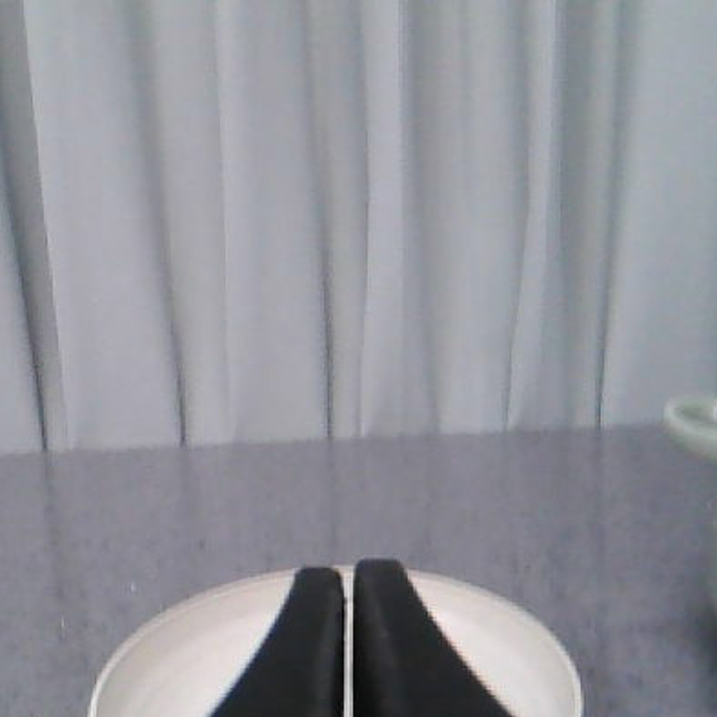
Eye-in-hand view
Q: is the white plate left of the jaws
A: yes
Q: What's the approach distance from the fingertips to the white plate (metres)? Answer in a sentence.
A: It's 0.226 m.
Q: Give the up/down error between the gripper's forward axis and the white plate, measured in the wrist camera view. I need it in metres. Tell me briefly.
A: Looks like 0.190 m down.
